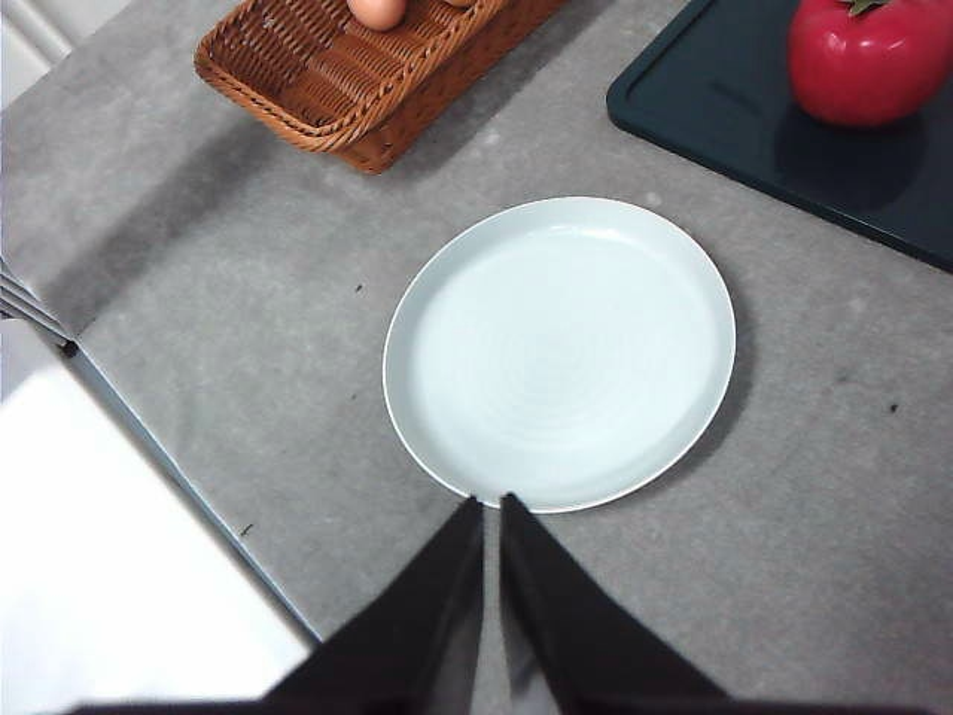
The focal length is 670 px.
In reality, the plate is 18.3 cm wide.
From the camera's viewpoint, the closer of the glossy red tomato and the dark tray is the glossy red tomato.
